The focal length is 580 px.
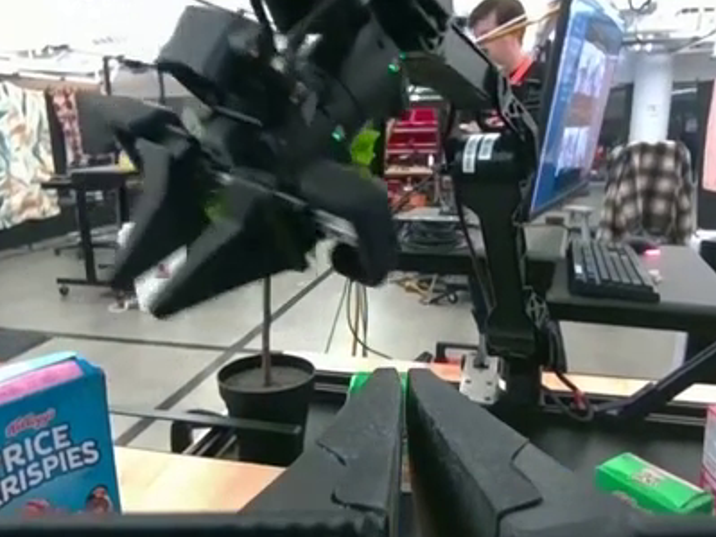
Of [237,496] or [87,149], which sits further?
[87,149]

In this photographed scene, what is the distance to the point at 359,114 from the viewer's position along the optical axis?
0.339m

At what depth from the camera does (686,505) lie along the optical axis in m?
0.402

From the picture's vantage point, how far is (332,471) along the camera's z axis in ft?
0.214

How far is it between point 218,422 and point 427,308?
326.2 centimetres

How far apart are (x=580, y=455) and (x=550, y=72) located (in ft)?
2.104

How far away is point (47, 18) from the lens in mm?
5193

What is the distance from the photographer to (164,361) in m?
3.122

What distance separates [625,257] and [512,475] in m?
1.406

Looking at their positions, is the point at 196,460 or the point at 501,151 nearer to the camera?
the point at 196,460

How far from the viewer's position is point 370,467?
2.61 inches

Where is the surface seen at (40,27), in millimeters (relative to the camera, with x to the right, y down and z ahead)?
(-2849, -2154, 5210)

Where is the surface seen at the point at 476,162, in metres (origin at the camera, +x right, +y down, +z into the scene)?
(0.119, -0.106, 0.591)

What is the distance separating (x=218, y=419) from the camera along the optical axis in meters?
0.715

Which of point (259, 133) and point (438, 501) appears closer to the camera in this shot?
point (438, 501)

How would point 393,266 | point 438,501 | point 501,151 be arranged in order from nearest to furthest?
point 438,501
point 393,266
point 501,151

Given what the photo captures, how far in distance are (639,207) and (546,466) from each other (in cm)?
341.7

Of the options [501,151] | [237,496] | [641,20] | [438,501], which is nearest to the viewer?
[438,501]

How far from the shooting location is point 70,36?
5181mm

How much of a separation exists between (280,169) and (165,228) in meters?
0.070

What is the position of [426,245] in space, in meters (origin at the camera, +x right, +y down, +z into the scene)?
(0.146, -0.049, 1.262)

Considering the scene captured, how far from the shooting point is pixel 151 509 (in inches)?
14.41

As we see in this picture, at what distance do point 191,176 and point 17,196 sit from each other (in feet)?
19.303
